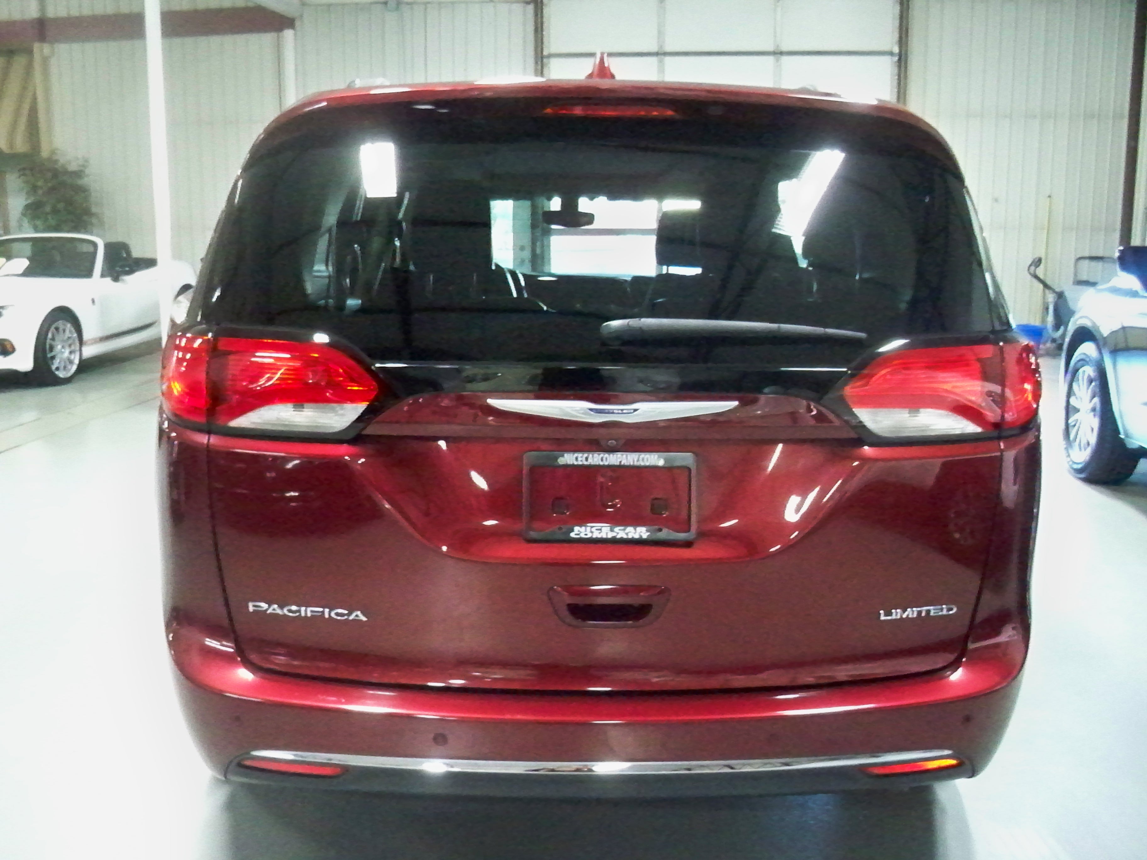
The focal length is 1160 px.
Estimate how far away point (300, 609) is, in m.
2.104
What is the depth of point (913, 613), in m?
2.139
